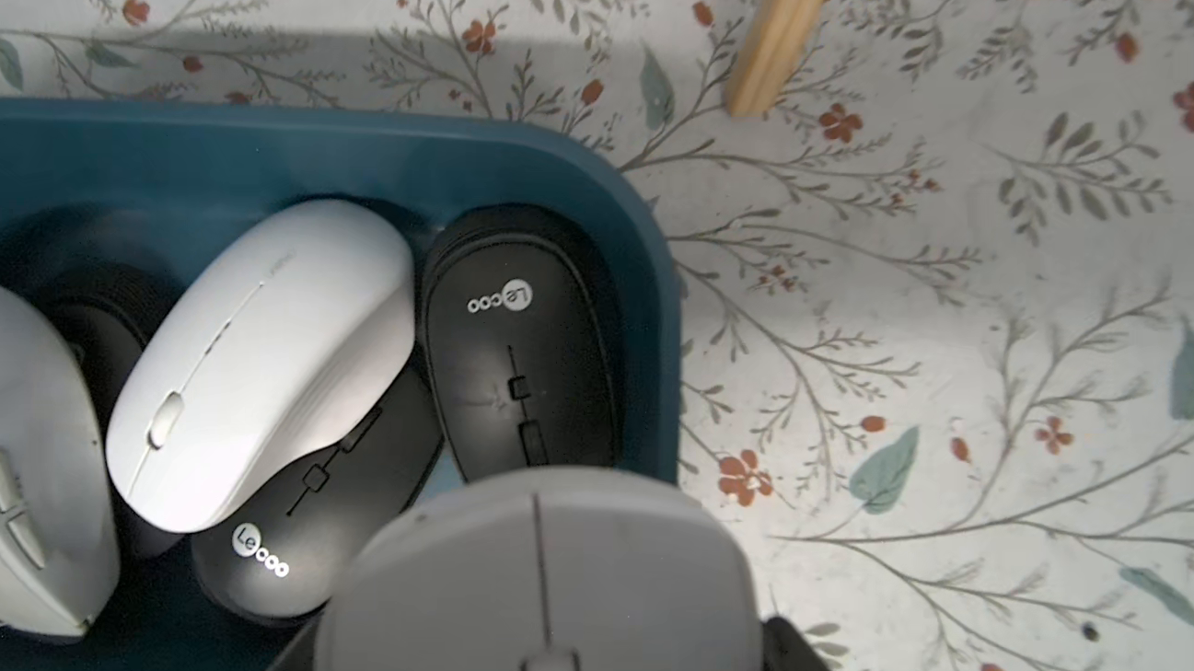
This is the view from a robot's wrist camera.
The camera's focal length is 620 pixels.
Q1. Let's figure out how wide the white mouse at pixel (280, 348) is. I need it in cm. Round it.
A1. 6

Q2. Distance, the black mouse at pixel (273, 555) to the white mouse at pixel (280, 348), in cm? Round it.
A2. 6

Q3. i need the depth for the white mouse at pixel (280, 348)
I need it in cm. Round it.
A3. 18

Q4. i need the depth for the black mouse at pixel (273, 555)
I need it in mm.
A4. 194

